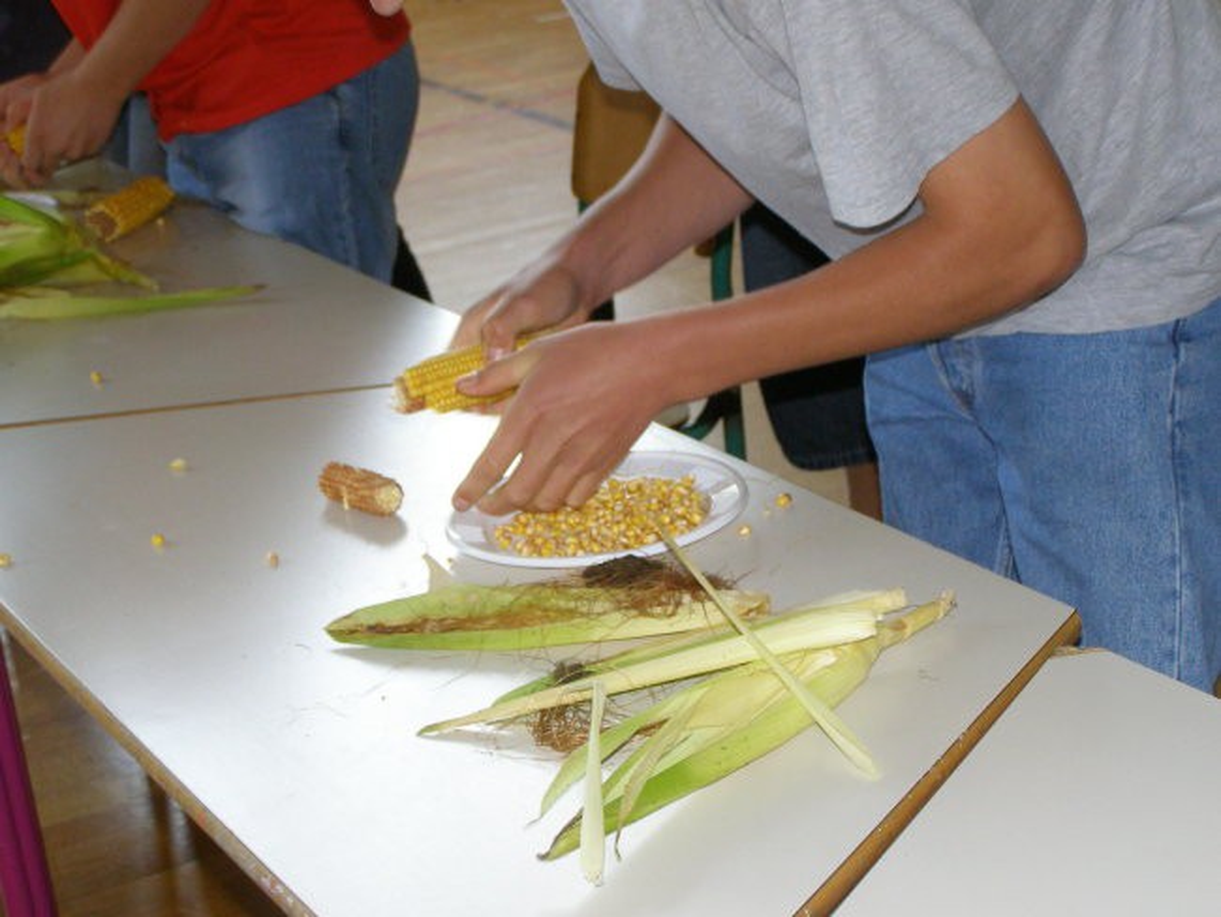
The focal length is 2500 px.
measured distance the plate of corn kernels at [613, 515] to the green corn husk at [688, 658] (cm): 18.5
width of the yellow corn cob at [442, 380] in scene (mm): 37
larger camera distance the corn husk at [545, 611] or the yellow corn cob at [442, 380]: yellow corn cob
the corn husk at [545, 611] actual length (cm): 23.6
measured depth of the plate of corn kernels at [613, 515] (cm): 144.0
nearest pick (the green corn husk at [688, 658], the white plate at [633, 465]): green corn husk
